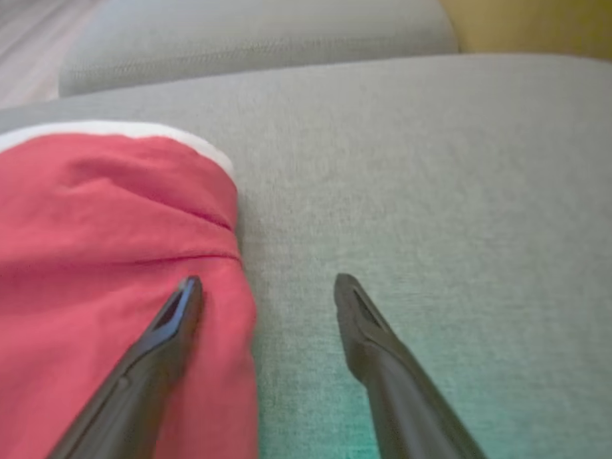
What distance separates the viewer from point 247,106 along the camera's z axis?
0.26m

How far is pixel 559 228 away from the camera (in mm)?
166

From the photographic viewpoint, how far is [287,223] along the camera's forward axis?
0.17 meters

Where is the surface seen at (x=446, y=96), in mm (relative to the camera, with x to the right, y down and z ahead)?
(99, -94, 255)

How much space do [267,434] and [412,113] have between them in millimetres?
216

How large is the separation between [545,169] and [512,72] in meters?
0.13

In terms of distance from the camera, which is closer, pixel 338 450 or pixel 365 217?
pixel 338 450

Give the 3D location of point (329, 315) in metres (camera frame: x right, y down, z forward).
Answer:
(0.009, 0.035, 0.133)

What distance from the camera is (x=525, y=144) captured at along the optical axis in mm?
212

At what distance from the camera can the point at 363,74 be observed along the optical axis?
0.948ft

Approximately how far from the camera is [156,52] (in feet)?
1.43

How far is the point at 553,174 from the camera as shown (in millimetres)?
193

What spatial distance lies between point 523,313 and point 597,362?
0.03 meters

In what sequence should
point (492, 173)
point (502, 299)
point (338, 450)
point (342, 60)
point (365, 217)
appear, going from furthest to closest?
1. point (342, 60)
2. point (492, 173)
3. point (365, 217)
4. point (502, 299)
5. point (338, 450)

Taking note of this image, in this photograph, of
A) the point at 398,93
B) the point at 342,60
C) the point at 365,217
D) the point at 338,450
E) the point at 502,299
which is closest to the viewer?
the point at 338,450

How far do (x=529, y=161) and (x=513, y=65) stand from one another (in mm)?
145

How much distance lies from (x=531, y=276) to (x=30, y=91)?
68.53 inches

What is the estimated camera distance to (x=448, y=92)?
26.0 cm

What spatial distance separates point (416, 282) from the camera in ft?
0.47

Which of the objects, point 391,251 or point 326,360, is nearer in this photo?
point 326,360

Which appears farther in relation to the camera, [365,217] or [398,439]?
[365,217]

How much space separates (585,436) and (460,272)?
2.70 inches

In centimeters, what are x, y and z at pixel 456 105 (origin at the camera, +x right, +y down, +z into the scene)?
(10.2, -8.4, 24.4)
